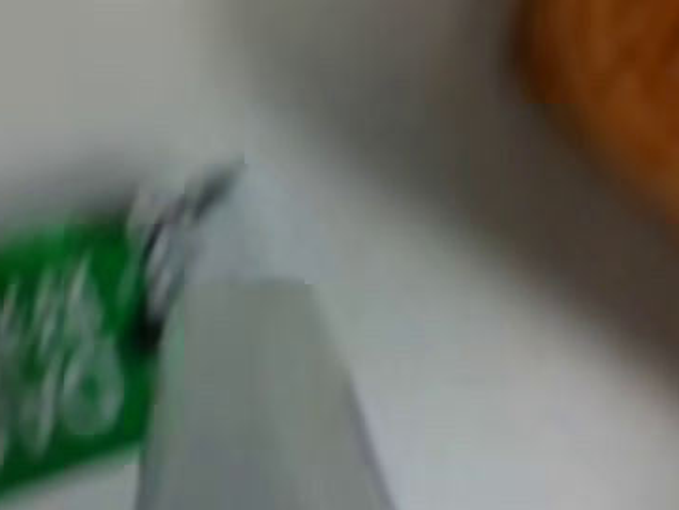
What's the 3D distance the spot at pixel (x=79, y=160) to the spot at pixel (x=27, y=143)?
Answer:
About 0.4 in apart.
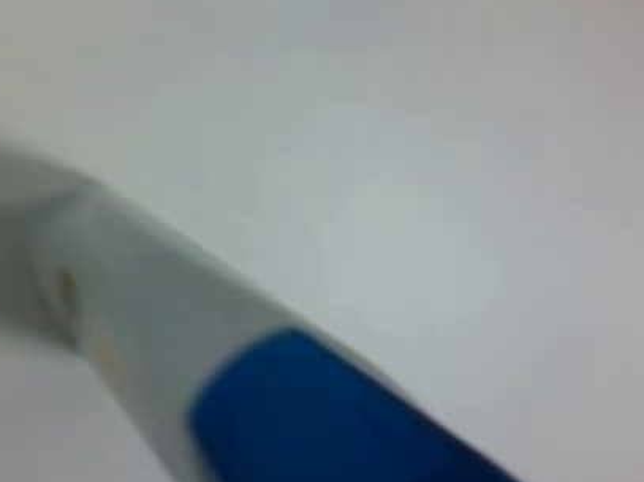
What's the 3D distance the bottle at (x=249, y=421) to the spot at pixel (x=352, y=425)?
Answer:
About 0.6 in apart.
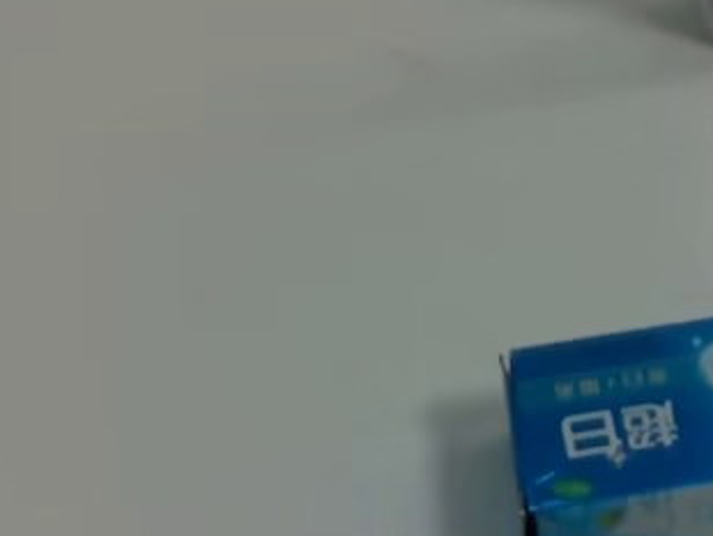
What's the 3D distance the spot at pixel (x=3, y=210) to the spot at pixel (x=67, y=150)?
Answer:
About 1.4 in apart.
